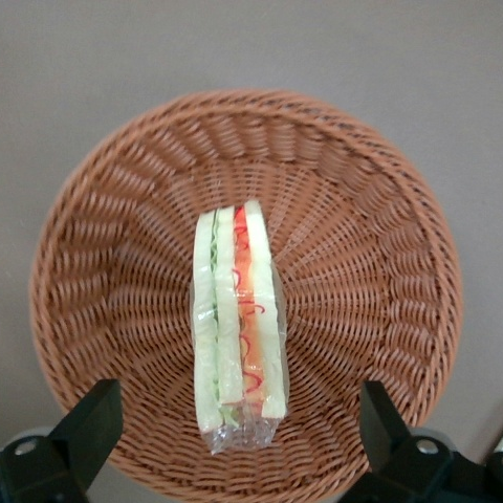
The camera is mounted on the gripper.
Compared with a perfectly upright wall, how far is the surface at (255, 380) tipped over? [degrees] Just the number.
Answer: 76
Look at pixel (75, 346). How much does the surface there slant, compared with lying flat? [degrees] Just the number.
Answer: 58
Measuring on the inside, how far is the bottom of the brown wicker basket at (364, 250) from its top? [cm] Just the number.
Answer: 5
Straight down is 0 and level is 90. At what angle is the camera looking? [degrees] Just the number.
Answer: 6
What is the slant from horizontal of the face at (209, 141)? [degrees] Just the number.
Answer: 56
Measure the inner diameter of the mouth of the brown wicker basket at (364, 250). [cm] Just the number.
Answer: 27
